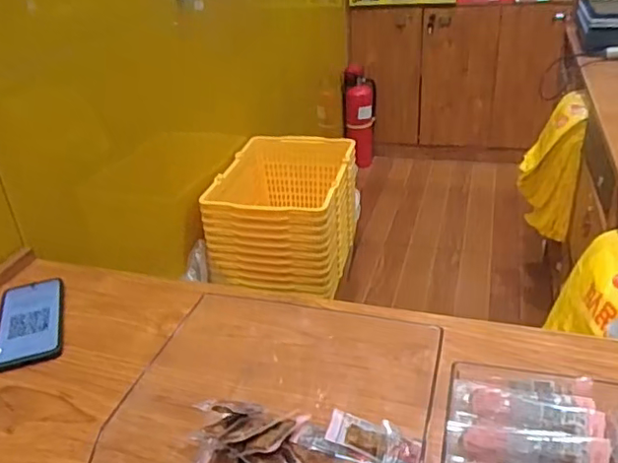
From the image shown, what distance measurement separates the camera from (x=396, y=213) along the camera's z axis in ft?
7.979

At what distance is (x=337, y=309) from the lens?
75.0 centimetres

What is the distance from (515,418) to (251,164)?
53.50 inches

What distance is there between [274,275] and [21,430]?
0.844m

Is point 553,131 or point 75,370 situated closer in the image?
point 75,370

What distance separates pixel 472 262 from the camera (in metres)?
2.105

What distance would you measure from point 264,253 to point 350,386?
813mm

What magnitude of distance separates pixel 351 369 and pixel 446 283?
146.5cm

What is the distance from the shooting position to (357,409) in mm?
558

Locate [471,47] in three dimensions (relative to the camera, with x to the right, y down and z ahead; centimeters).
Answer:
(71.8, -81.4, 259.2)

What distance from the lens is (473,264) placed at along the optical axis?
2.101 meters

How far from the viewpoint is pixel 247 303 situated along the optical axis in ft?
2.474

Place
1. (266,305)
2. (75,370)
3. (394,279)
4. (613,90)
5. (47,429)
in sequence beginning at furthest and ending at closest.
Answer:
(394,279)
(613,90)
(266,305)
(75,370)
(47,429)

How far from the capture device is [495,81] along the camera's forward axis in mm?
2620

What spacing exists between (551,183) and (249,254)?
0.794 m

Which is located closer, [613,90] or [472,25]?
[613,90]

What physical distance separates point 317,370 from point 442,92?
231.0 cm

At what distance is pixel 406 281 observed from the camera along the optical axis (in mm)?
2033

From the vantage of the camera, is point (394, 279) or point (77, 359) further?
point (394, 279)

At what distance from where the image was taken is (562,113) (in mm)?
1567

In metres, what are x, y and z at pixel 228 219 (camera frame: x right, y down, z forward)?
(-0.191, -0.029, 1.361)

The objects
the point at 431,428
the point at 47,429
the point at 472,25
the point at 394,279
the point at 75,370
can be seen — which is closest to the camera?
the point at 431,428

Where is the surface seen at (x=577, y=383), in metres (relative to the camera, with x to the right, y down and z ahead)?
(0.187, 0.106, 0.413)
